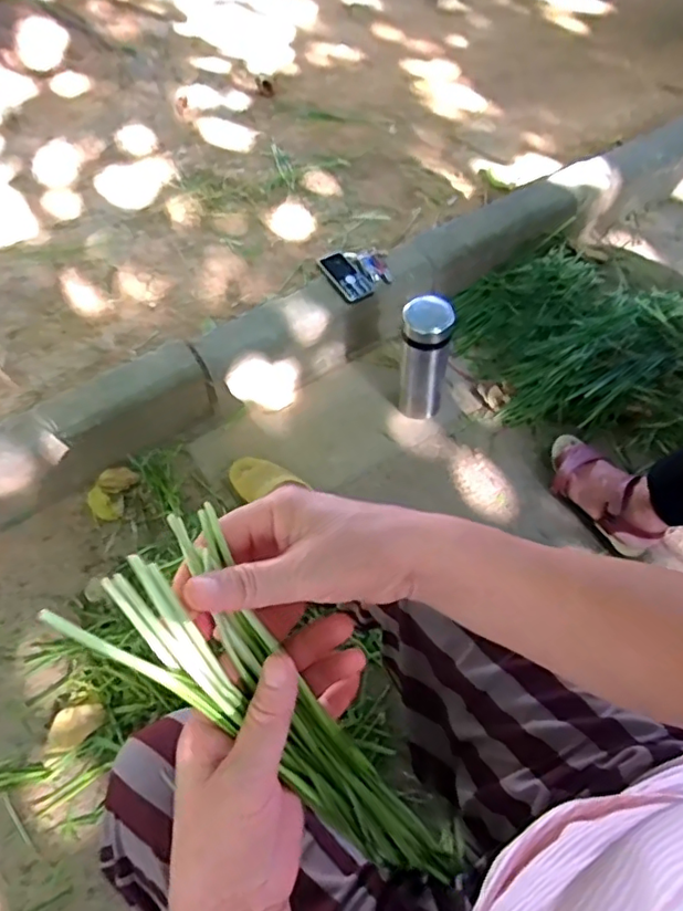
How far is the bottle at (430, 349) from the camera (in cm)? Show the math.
Edge pixels: (430, 294), (425, 419)
Actual size ≈ 22.2 cm
Apparent size = √((430 − 425)² + (419 − 294)²) = 125 px
Focal length ≈ 620 px
Depth = focal length × actual size / apparent size = 620 × 22.2 / 125 = 110.1 cm
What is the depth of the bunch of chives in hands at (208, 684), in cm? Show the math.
Edge pixels: (170, 513), (447, 884)
Actual size ≈ 27.7 cm
Apparent size = √((447 − 170)² + (884 − 513)²) = 463 px
Depth = focal length × actual size / apparent size = 620 × 27.7 / 463 = 37.1 cm
